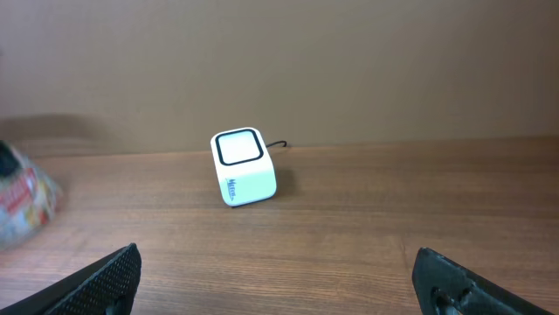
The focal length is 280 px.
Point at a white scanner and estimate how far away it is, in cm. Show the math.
Location: (241, 157)
Edges: (217, 171), (270, 159)
Apparent span = √((270 - 217)² + (171 - 159)²) = 54 px
Actual span ≈ 8.6 cm
Depth = focal length · actual span / apparent span = 280 · 8.6 / 54 = 44.6 cm
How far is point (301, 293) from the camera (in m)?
0.296
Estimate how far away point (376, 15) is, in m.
0.496
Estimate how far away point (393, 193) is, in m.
0.435
